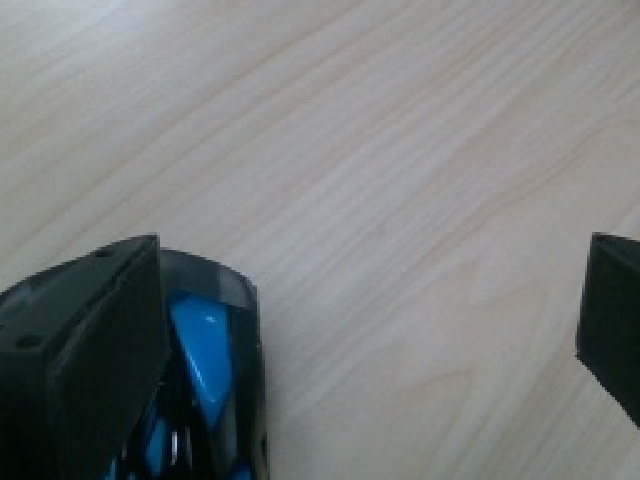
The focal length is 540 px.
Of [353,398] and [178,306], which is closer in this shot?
[178,306]

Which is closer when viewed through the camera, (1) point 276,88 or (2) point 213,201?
(2) point 213,201

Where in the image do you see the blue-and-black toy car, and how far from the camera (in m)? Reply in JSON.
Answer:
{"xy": [208, 428], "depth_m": 0.130}

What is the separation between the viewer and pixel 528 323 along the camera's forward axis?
17.7 cm

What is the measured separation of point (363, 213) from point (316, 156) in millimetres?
28

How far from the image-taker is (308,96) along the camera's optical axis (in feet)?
0.682

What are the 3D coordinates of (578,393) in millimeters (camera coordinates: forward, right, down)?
(168, 80, 48)

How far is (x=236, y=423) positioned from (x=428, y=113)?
13.6 centimetres

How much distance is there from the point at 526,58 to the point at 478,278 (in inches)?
4.01

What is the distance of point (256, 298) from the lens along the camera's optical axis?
142 millimetres

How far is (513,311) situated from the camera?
178 mm

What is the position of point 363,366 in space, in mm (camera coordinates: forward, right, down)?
(168, 13, 39)

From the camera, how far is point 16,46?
209 mm

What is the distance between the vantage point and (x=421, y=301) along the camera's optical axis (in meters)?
0.178

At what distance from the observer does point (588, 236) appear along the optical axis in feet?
0.625

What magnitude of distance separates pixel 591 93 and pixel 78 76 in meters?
0.202

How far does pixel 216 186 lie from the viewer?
19.0cm

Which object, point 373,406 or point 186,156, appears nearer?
point 373,406
